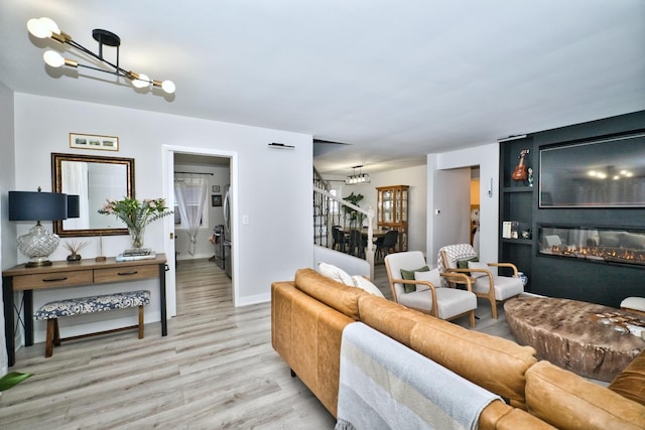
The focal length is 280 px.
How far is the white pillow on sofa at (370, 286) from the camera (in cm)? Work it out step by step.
Edge pixels: (352, 280), (384, 296)
Physical size ≈ 30.4 cm
Apparent size = √((384 - 352)² + (296 - 280)²) = 36 px
Distance = focal length × physical size / apparent size = 280 × 30.4 / 36 = 236.4 cm
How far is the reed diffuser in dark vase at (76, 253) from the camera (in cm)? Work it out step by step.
Edge pixels: (65, 244), (88, 244)
Physical size ≈ 24.7 cm
Apparent size = 88 - 65 = 23 px
Distance = focal length × physical size / apparent size = 280 × 24.7 / 23 = 300.7 cm
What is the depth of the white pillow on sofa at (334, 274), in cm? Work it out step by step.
Edge pixels: (317, 265), (353, 281)
Physical size ≈ 32.2 cm
Apparent size = √((353 - 317)² + (281 - 265)²) = 39 px
Distance = focal length × physical size / apparent size = 280 × 32.2 / 39 = 231.2 cm
